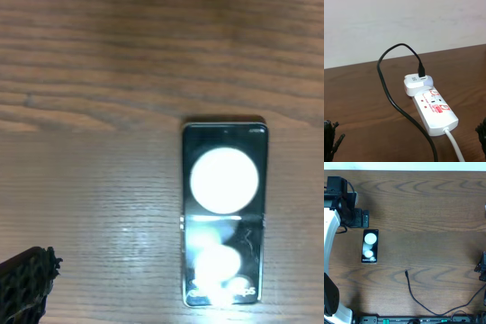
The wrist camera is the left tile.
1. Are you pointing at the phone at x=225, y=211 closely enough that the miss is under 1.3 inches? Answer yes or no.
no
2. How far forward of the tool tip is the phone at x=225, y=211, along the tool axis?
about 12.9 centimetres
